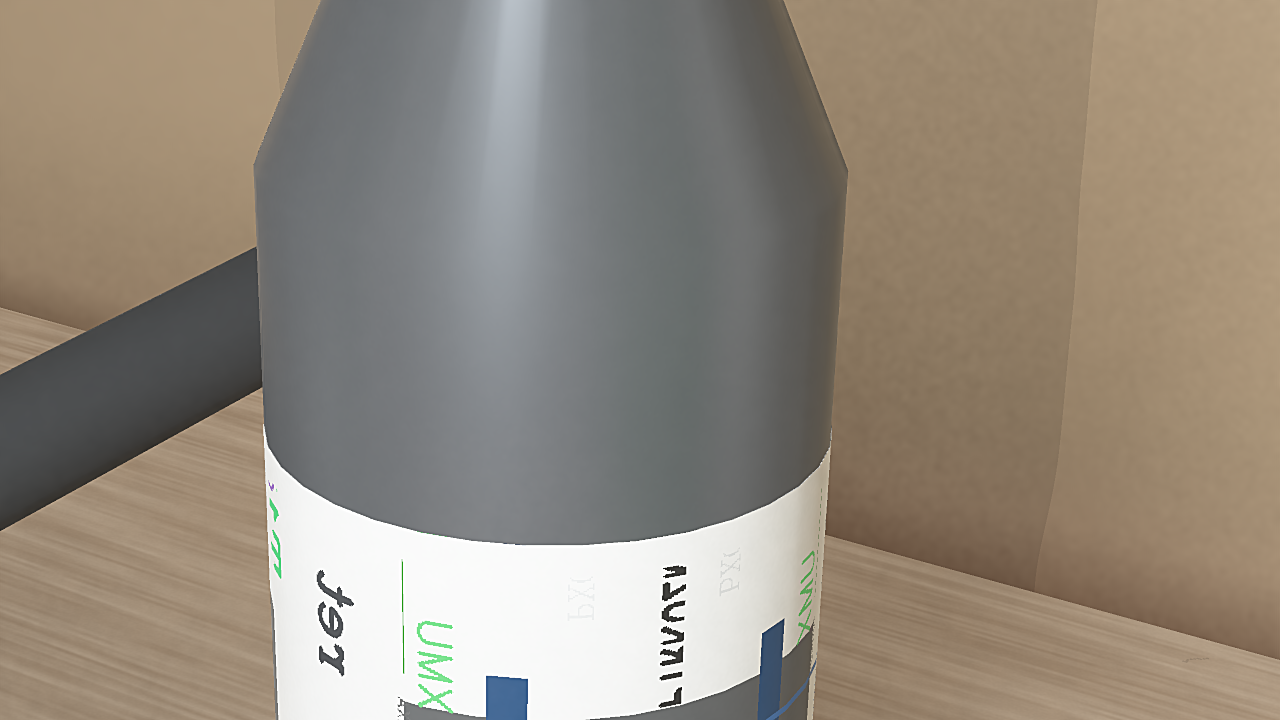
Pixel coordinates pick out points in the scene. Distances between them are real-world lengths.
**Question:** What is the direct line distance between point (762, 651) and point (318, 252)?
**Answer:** ~77 mm

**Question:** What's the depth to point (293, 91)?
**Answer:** ~271 mm

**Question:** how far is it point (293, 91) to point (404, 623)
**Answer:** ~67 mm

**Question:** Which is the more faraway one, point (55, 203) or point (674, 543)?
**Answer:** Point (55, 203)

